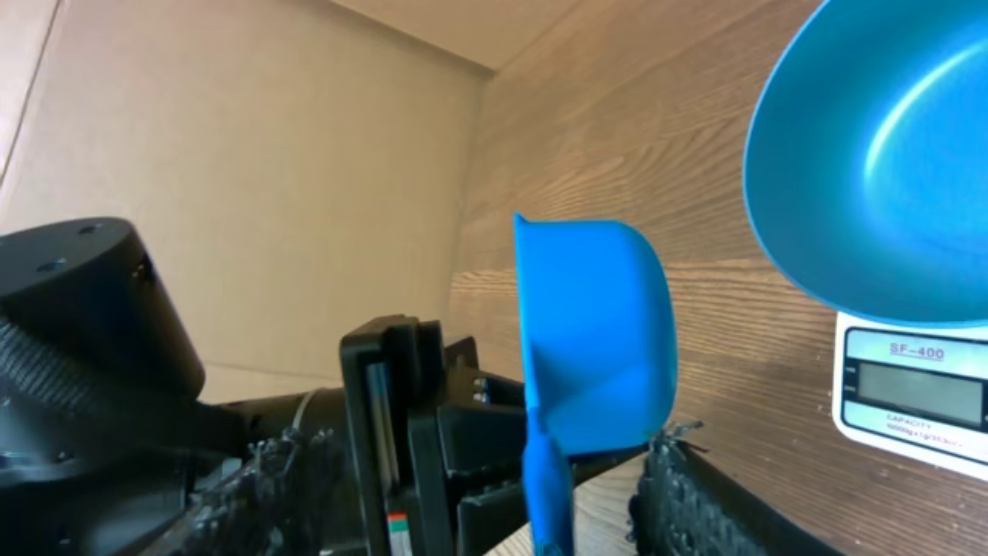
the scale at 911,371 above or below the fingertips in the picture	above
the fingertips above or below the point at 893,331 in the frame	below
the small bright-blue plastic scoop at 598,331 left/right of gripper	right
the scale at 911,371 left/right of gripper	right
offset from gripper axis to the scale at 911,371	right: 21.0 centimetres, down: 7.6 centimetres
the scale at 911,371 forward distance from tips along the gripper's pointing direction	13.6 centimetres
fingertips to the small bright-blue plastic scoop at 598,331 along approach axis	5.2 centimetres
